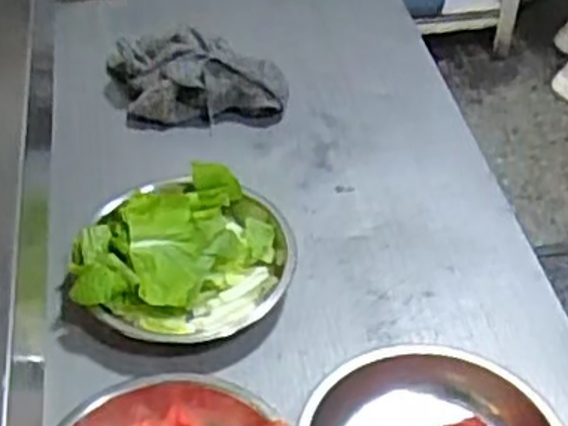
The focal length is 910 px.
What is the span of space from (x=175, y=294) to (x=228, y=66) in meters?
0.254

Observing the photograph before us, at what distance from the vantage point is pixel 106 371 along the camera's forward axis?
579 mm

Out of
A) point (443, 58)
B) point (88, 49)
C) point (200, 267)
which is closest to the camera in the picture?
point (200, 267)

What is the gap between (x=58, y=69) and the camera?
794mm

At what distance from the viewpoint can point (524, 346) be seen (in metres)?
0.604

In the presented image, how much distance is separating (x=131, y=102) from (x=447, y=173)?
270 millimetres

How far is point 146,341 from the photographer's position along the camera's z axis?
577mm

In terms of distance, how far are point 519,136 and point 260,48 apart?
1.267 m

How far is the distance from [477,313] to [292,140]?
216mm

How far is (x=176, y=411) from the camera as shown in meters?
0.538

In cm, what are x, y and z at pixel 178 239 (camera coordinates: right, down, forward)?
(-7.0, 1.7, 59.7)

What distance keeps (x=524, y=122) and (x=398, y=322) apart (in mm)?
1444

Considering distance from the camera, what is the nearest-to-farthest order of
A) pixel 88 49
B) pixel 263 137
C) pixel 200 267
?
pixel 200 267 < pixel 263 137 < pixel 88 49

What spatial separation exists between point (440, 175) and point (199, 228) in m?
0.211

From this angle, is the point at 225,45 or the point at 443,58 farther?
the point at 443,58

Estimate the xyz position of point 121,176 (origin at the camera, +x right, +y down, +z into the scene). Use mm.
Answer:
(-130, -29, 718)

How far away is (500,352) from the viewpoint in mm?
603

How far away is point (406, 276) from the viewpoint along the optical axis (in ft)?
2.081

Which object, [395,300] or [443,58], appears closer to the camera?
[395,300]

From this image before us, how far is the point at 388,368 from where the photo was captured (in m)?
0.552

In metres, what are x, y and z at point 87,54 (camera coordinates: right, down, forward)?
(-0.184, -0.148, 0.833)

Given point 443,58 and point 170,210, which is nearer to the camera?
point 170,210

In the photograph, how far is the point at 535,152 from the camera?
1.909 meters
